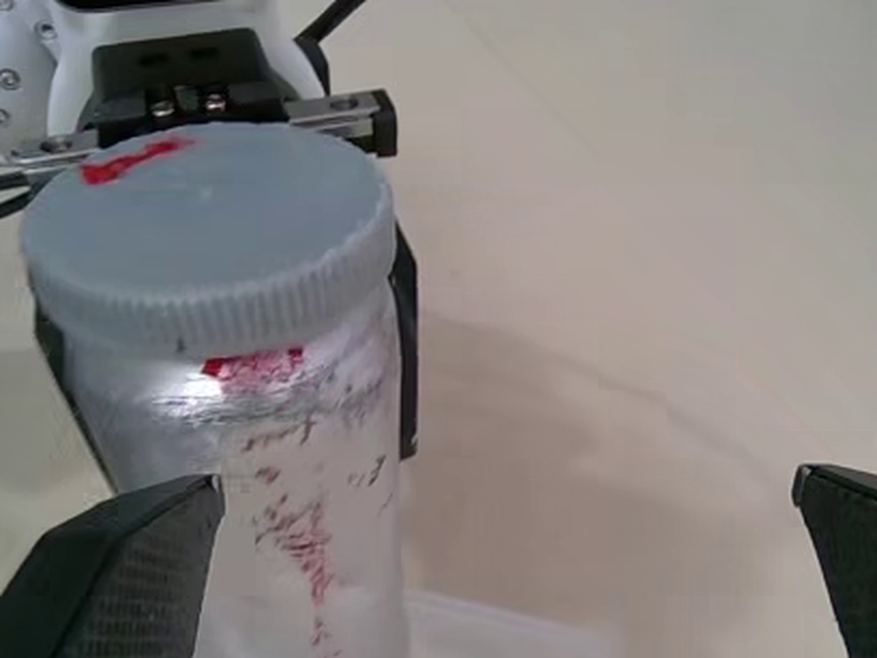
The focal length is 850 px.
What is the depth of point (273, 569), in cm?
12.7
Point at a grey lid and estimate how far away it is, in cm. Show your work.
Location: (239, 236)
Edges: (22, 241), (393, 241)
Span in pixels = 393 − 22 = 371 px
Physical span ≈ 4.7 cm
Depth = focal length × physical span / span in pixels = 850 × 4.7 / 371 = 10.8 cm
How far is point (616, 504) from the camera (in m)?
0.300
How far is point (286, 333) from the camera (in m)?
0.104
